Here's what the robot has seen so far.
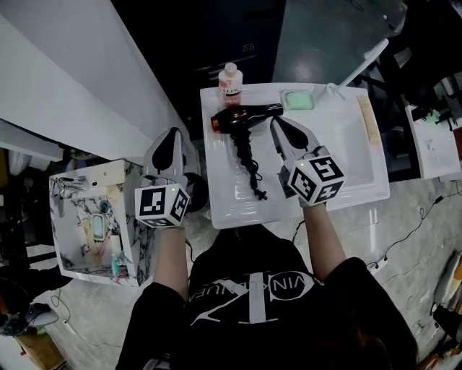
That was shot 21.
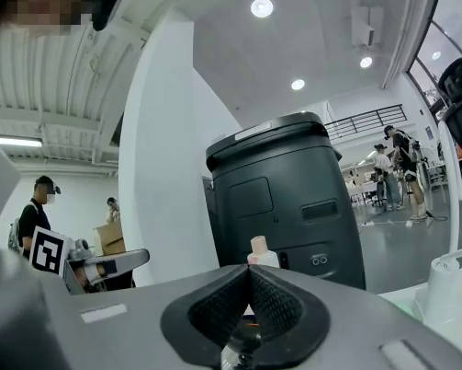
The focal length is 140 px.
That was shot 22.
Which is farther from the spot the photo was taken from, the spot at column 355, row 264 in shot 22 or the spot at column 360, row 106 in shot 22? The spot at column 360, row 106 in shot 22.
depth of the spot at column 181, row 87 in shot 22 557 mm.
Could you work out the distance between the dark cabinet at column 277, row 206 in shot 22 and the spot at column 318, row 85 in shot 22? 5923 mm.
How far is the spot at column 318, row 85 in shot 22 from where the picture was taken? 3897 mm.
